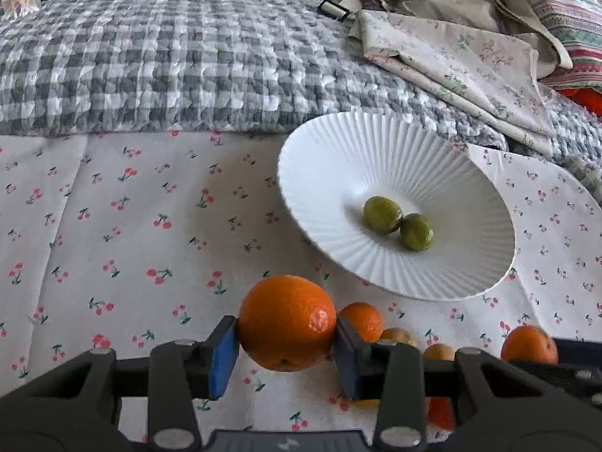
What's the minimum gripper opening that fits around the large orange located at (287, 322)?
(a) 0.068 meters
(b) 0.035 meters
(b)

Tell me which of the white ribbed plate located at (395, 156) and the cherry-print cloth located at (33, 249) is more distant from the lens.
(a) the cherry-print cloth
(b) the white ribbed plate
(b)

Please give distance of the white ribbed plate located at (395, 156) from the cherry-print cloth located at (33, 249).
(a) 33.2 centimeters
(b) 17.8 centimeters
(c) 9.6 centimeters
(a)

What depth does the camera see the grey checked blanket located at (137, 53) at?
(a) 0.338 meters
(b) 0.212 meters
(a)

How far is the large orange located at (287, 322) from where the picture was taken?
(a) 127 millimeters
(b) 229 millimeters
(a)

